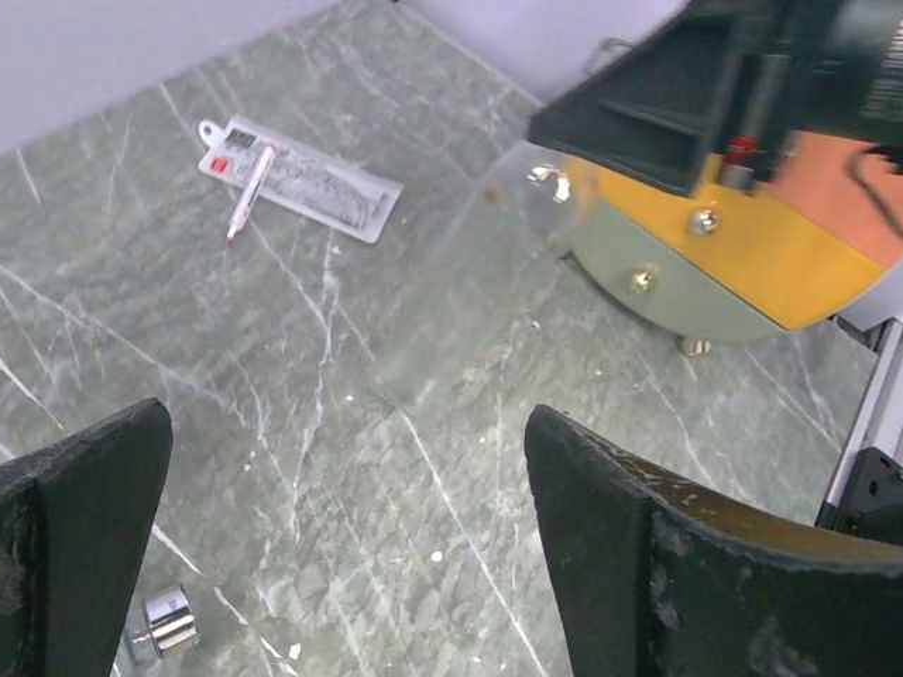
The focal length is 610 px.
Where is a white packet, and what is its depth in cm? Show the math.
Location: (304, 178)
Edge pixels: (199, 135), (387, 215)
Span in the image = √((387 - 199)² + (215 - 135)²) = 204 px
Physical span ≈ 19.0 cm
Depth = focal length × physical span / span in the image = 610 × 19.0 / 204 = 56.8 cm
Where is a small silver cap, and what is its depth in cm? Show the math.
Location: (164, 624)
Edge pixels: (159, 595), (179, 642)
Span in the image = √((179 - 159)² + (642 - 595)²) = 51 px
Physical span ≈ 2.6 cm
Depth = focal length × physical span / span in the image = 610 × 2.6 / 51 = 31.1 cm
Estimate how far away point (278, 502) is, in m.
0.417
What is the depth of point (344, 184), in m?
0.573
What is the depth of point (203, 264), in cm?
49.9
